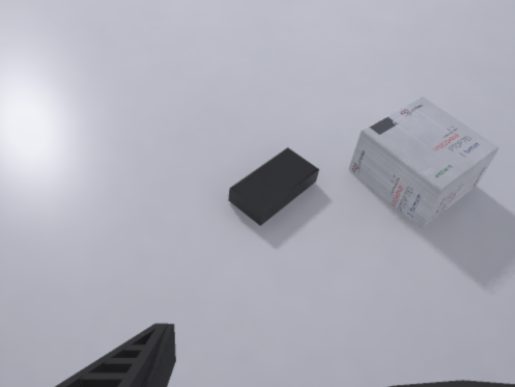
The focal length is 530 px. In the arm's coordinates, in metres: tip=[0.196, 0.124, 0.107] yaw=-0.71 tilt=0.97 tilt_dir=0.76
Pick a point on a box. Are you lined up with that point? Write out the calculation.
Box: pixel (421, 160)
Where the gripper would land if it went straight down: below the image
Error right in the image: about 0.078 m
Error up in the image: about 0.156 m
Image right, in the arm's axes = (cos(yaw), sin(yaw)) = (cos(-0.71), sin(-0.71)) = (0.758, -0.652)
Image up, in the arm's axes = (-sin(yaw), cos(yaw)) = (0.652, 0.758)
Move = error right * image right + error up * image up = 0.078 * (0.758, -0.652) + 0.156 * (0.652, 0.758) = (0.161, 0.067) m
Target = tip + move = (0.196, 0.124) + (0.161, 0.067) = (0.357, 0.191) m
Length of the move = sqrt(0.161^2 + 0.067^2) = 0.174 m
Lined up (within 0.02 m)? 0.174 >= 0.02, so no
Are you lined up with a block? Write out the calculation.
Block: pixel (273, 186)
Where the gripper would land if it went straight down: below the image
Error right in the image: about -0.004 m
Error up in the image: about 0.146 m
Image right, in the arm's axes = (cos(yaw), sin(yaw)) = (cos(-0.71), sin(-0.71)) = (0.758, -0.652)
Image up, in the arm's axes = (-sin(yaw), cos(yaw)) = (0.652, 0.758)
Move = error right * image right + error up * image up = -0.004 * (0.758, -0.652) + 0.146 * (0.652, 0.758) = (0.092, 0.113) m
Target = tip + move = (0.196, 0.124) + (0.092, 0.113) = (0.288, 0.237) m
Length of the move = sqrt(0.092^2 + 0.113^2) = 0.146 m
Lined up (within 0.02 m)? 0.146 >= 0.02, so no
